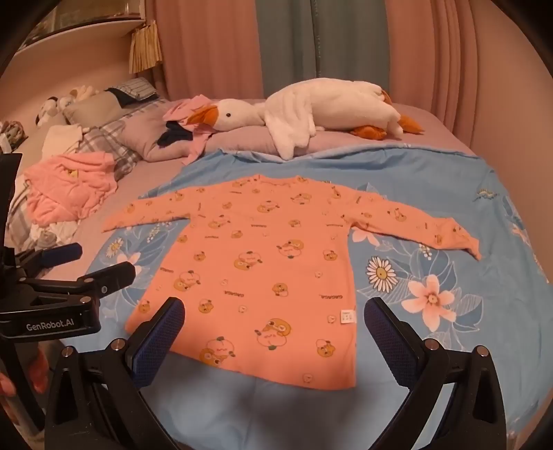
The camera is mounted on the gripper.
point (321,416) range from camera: 0.178 meters
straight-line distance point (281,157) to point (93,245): 0.631 meters
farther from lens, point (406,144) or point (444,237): point (406,144)
